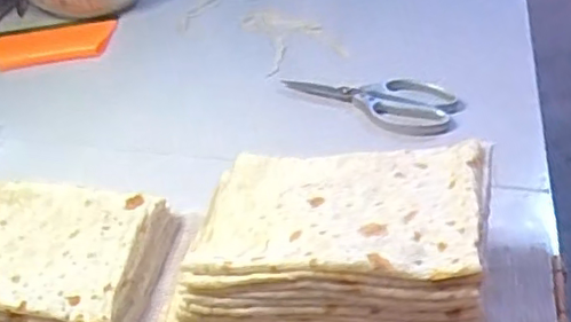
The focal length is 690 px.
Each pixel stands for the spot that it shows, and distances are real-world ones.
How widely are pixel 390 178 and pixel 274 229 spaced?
103mm

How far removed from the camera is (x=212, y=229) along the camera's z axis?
589 millimetres

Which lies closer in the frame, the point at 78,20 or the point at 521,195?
the point at 521,195

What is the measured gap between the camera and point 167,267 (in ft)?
1.967

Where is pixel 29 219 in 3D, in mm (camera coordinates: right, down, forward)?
(-233, 53, 616)

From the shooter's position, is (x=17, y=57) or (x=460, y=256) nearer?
(x=460, y=256)

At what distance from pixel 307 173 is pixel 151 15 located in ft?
1.425

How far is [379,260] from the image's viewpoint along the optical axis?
46.4 cm

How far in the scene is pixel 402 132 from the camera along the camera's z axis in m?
0.760

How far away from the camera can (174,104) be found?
801 millimetres

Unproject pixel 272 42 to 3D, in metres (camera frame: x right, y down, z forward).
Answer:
(-0.017, -0.153, 0.899)

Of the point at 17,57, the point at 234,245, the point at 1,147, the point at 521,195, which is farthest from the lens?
the point at 17,57

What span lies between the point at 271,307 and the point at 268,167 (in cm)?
14.9

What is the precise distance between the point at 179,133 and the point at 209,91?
88mm

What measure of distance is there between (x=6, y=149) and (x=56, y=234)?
0.200 m

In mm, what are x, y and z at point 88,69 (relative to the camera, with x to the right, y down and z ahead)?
(-240, -112, 832)

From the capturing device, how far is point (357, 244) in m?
0.480

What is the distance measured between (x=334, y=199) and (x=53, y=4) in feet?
1.874

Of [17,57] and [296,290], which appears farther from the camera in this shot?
[17,57]

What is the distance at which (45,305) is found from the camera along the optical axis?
532 millimetres

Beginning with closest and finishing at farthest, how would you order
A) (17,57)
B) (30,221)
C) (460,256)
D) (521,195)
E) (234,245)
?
(460,256), (234,245), (30,221), (521,195), (17,57)

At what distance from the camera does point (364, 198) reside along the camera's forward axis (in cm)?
52.9

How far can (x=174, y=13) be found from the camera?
92.4cm
